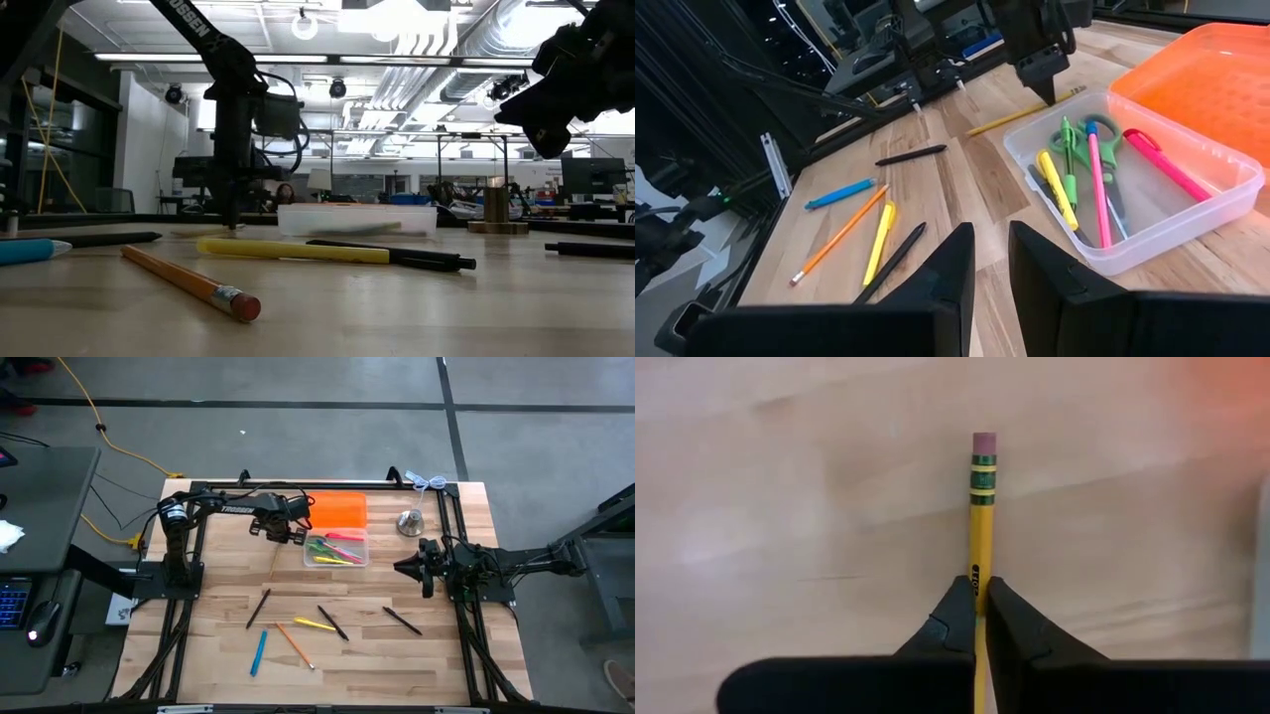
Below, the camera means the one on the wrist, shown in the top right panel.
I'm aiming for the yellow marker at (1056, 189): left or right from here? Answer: Right, judging by the image.
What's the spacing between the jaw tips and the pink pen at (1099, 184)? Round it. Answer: About 21 centimetres.
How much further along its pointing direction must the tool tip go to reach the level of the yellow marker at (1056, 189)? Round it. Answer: I'd say 19 centimetres.
